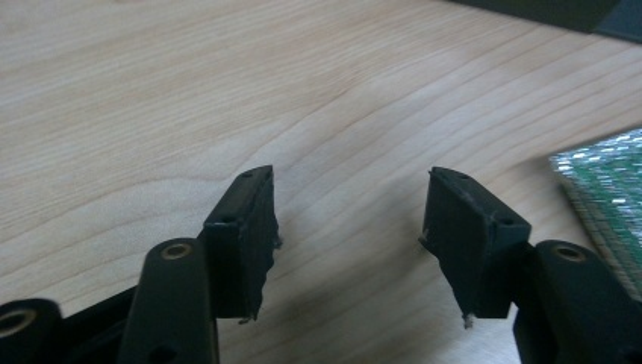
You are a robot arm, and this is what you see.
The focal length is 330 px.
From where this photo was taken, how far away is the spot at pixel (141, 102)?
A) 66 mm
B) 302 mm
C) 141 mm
C

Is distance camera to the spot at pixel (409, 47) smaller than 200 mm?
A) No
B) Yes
B

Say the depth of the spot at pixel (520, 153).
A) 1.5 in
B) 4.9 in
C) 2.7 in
B

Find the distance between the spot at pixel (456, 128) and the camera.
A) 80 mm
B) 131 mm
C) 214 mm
B

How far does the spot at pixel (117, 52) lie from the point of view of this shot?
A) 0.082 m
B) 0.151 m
B

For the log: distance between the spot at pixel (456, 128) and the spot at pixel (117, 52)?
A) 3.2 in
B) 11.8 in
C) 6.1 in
C

